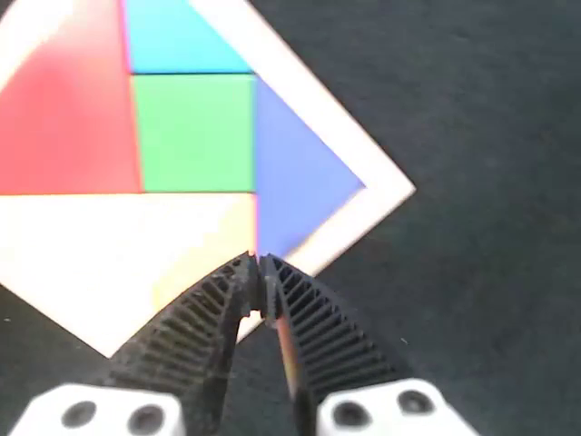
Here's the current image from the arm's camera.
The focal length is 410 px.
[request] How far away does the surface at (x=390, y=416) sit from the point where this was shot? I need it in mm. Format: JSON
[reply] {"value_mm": 74}
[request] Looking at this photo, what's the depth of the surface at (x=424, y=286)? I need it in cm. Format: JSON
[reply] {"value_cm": 16.5}
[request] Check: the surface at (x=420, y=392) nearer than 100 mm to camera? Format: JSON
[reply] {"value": true}
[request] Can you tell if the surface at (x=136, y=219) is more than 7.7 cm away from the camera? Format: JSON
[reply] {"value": true}
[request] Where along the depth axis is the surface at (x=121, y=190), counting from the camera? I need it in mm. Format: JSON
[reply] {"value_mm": 146}
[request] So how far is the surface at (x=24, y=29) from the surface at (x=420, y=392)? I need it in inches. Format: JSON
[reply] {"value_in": 5.8}
